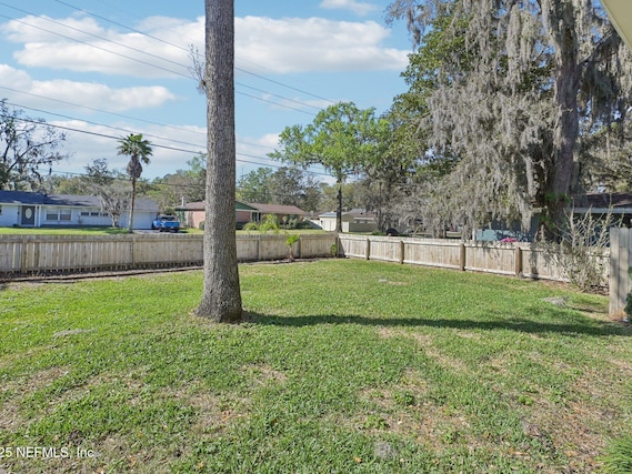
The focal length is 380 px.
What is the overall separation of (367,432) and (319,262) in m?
10.4

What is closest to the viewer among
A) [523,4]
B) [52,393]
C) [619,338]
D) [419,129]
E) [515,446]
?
[515,446]

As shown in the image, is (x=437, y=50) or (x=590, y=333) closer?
(x=590, y=333)

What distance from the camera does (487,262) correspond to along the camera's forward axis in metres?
11.0

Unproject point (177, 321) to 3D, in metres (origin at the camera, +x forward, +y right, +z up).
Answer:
(5.09, -1.83, -1.12)

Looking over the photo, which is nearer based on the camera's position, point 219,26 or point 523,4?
point 219,26

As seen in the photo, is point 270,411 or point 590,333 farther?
point 590,333

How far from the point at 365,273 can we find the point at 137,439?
27.2 feet

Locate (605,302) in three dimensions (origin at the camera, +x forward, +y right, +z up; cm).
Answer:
(718, 559, -126)

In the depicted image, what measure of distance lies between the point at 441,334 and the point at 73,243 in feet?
29.2

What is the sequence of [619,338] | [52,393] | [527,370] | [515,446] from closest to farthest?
[515,446]
[52,393]
[527,370]
[619,338]

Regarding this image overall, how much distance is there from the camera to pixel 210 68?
5.12 m

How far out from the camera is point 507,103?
987 centimetres

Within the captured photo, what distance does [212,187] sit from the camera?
5.11 metres

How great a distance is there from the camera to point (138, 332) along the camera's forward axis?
4.59 m

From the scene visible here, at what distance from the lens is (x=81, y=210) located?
31759mm

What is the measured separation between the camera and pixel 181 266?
11.1m

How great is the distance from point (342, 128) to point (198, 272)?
845 inches

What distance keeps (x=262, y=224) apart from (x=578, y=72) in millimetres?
11149

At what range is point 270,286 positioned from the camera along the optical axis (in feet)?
26.6

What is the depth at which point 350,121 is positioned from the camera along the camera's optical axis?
2902cm

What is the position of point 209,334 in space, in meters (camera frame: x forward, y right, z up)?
(4.56, -1.26, -1.16)

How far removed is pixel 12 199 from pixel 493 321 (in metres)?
33.9
